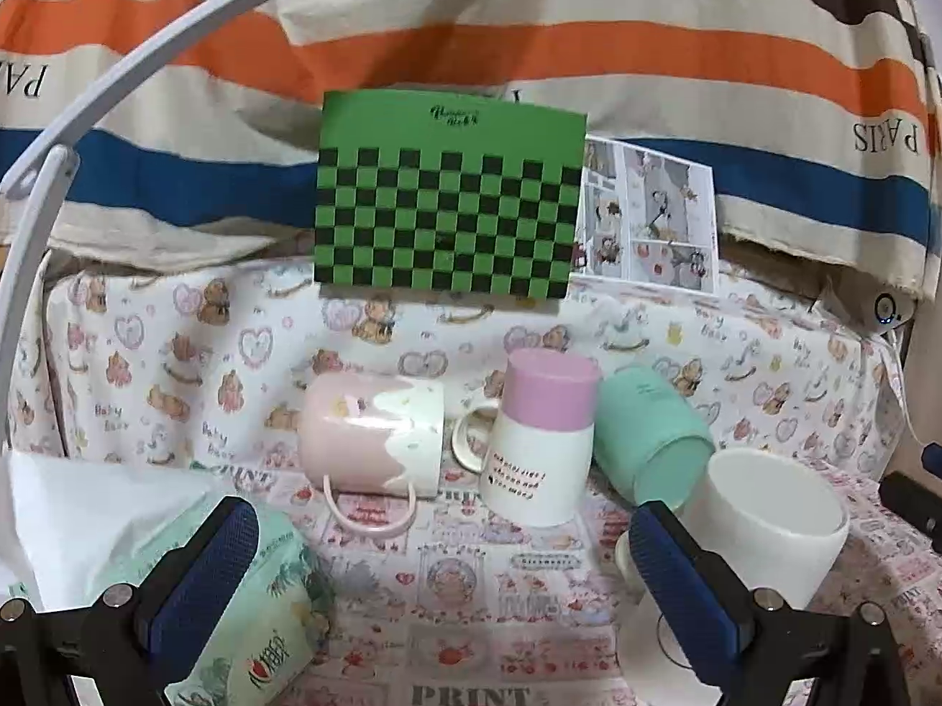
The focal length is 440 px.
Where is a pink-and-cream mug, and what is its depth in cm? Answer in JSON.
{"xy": [375, 433], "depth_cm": 26.9}
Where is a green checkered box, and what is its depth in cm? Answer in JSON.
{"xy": [450, 211], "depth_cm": 27.2}
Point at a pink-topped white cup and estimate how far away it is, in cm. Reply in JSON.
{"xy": [543, 437], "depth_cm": 26.6}
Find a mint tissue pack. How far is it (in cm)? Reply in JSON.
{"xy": [241, 627], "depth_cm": 14.3}
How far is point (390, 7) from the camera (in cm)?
26.0
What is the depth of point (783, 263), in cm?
45.3
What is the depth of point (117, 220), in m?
0.268
